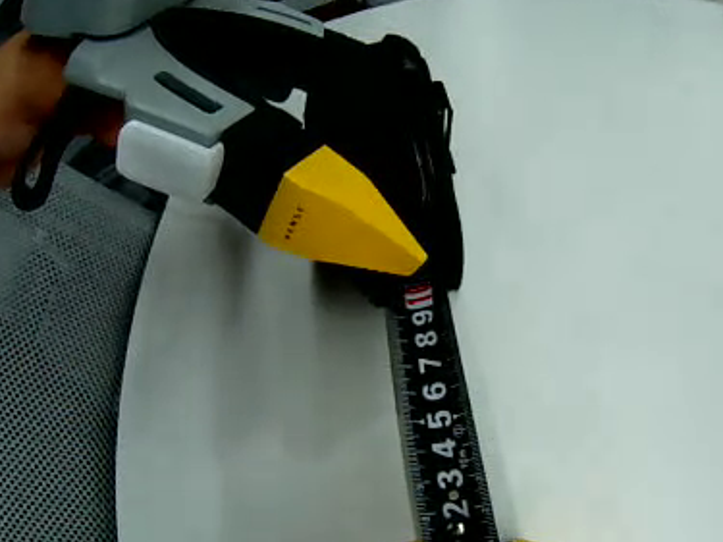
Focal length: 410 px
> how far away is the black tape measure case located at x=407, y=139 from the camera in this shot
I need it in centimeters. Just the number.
13.6
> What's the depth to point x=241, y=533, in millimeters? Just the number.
138
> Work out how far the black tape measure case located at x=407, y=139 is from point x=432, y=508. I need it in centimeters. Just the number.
11.8
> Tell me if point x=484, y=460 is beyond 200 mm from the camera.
no
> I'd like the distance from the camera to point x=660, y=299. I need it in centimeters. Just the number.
13.2
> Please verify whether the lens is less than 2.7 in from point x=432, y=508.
no
